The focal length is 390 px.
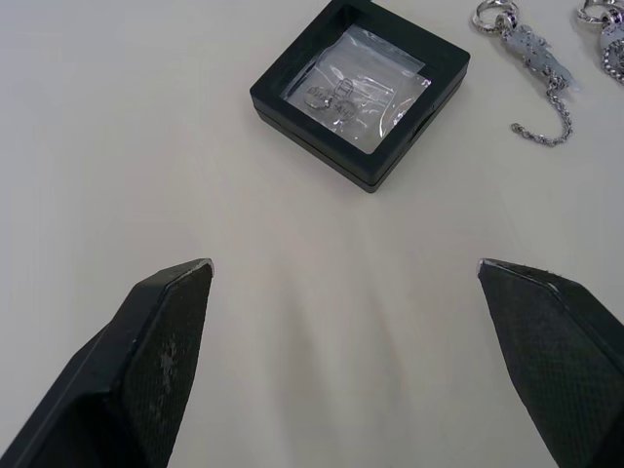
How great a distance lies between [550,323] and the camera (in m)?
0.071

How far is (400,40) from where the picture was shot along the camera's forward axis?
6.64 inches

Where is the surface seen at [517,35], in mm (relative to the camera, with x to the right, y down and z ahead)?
(93, -90, 173)

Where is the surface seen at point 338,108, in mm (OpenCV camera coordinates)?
(12, -56, 173)

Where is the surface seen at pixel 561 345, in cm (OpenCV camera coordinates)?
(4.5, 2.0, 6.8)

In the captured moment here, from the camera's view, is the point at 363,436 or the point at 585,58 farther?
the point at 585,58

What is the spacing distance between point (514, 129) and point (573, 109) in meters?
0.027

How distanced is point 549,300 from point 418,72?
0.126 metres

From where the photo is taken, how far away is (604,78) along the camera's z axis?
168 mm

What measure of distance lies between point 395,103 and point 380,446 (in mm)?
138

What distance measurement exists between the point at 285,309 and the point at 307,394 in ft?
0.111

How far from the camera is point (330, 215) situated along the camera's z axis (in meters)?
0.169

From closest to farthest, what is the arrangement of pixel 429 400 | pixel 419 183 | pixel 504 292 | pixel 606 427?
1. pixel 606 427
2. pixel 504 292
3. pixel 429 400
4. pixel 419 183

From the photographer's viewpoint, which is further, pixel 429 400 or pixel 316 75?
pixel 316 75

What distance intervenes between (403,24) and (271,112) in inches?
2.74

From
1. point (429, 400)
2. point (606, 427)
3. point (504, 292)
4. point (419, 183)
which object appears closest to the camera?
point (606, 427)

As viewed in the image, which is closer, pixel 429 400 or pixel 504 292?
pixel 504 292

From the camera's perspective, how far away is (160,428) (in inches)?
2.60

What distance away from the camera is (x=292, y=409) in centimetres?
14.7

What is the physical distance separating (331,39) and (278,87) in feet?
0.122

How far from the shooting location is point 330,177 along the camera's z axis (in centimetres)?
17.4

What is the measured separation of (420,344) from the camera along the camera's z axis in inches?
5.78

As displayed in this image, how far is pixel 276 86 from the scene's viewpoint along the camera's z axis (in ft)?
0.543
